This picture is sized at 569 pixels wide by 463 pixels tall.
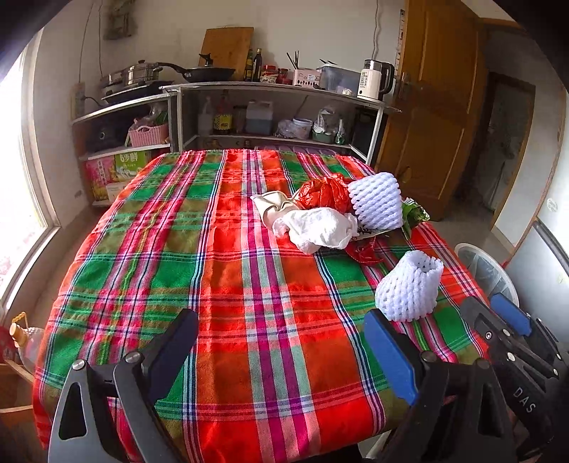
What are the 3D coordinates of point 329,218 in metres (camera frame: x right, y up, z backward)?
(0.048, 0.031, -0.222)

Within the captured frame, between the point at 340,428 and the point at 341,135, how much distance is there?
1448mm

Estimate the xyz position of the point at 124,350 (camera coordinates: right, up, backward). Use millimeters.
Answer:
(-134, -86, -134)

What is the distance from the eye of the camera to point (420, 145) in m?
1.095

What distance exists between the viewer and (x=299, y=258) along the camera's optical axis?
0.824 ft

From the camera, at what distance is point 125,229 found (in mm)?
249

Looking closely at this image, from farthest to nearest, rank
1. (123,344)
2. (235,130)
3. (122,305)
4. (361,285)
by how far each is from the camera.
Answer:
(235,130), (361,285), (122,305), (123,344)

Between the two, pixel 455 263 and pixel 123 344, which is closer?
pixel 123 344

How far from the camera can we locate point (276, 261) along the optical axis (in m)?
0.240

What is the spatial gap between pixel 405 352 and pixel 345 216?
0.203 metres

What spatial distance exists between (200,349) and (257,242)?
145mm

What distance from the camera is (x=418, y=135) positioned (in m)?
1.050

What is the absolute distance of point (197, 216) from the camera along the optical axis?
0.289 metres

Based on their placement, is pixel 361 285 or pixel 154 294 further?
pixel 361 285

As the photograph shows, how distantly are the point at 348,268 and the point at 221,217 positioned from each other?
0.178m

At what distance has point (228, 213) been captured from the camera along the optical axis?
301 mm

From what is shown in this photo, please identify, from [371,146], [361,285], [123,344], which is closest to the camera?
[123,344]

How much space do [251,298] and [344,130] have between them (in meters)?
1.380

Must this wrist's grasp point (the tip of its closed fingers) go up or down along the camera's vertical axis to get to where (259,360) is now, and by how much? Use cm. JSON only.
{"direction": "down", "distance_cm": 5.2}

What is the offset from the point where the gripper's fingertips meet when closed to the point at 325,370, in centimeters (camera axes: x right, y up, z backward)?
(3.4, -6.1, -2.1)

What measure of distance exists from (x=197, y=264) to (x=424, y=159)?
1540 millimetres

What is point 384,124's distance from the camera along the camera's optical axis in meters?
1.078

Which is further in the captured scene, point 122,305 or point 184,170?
point 184,170

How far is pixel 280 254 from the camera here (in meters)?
0.251

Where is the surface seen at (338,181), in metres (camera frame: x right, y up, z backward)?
(0.067, 0.082, -0.250)

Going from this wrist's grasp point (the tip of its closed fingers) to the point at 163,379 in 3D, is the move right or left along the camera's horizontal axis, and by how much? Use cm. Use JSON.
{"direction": "left", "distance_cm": 4.6}

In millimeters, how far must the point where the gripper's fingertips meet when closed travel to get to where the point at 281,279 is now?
90
